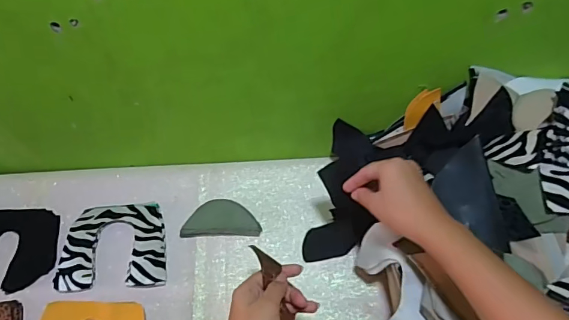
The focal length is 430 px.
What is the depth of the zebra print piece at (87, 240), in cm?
62.6
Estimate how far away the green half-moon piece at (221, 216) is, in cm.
64.4
